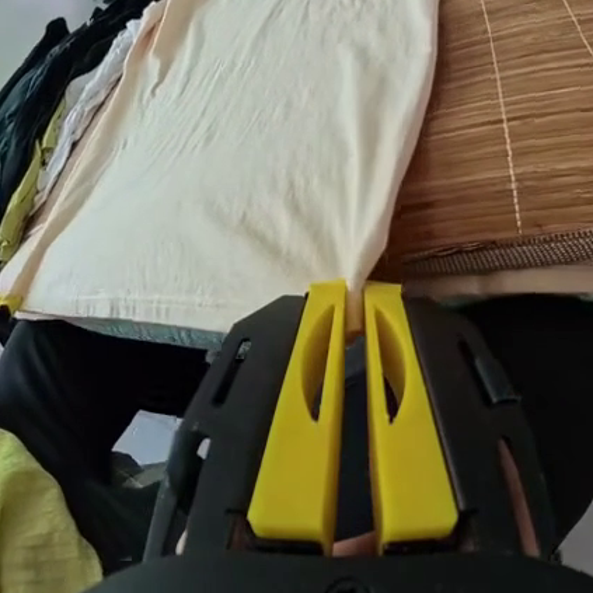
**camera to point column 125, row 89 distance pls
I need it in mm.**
660

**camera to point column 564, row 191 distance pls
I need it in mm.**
162

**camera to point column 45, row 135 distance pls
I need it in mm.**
819

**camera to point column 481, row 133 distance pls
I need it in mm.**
197

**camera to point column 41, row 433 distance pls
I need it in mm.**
456

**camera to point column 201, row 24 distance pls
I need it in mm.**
602

